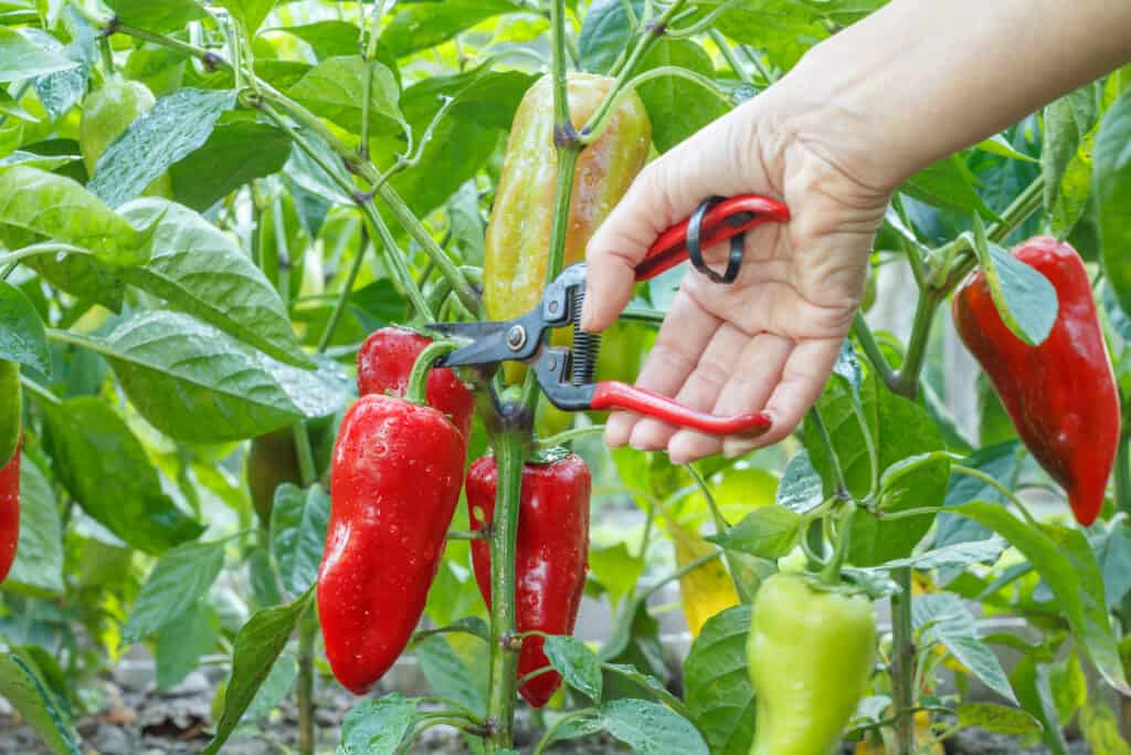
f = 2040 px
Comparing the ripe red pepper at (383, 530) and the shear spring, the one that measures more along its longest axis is the ripe red pepper.
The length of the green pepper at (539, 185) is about 15.3 centimetres.
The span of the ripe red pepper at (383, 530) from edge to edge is 5.2 centimetres.
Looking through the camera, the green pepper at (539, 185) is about 100.7 centimetres away.
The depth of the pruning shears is 92.7 centimetres.
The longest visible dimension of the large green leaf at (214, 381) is 13.6 centimetres.
